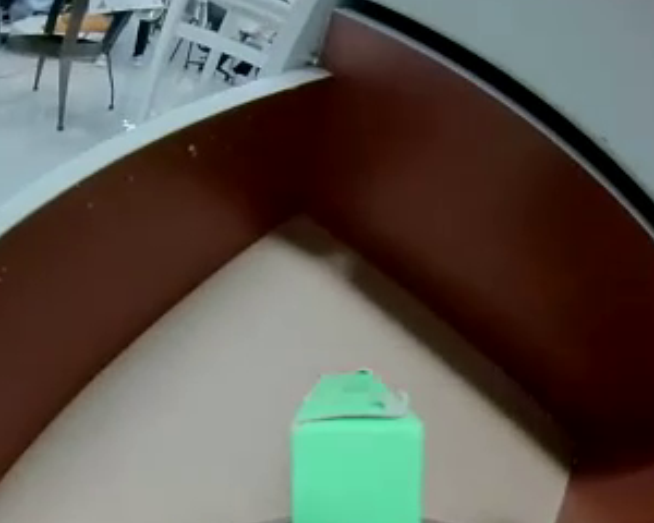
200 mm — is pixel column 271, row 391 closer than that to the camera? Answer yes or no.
yes
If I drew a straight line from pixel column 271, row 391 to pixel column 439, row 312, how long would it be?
Around 120 mm, point to point.
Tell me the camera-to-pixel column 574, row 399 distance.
Roughly 168 mm.
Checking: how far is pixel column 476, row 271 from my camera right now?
I'd estimate 178 mm.
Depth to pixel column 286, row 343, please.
It's roughly 174 mm from the lens.
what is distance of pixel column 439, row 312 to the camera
I'd estimate 208 mm.
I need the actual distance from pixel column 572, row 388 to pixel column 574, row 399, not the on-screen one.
Looks like 10 mm.
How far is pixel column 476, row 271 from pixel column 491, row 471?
~121 mm
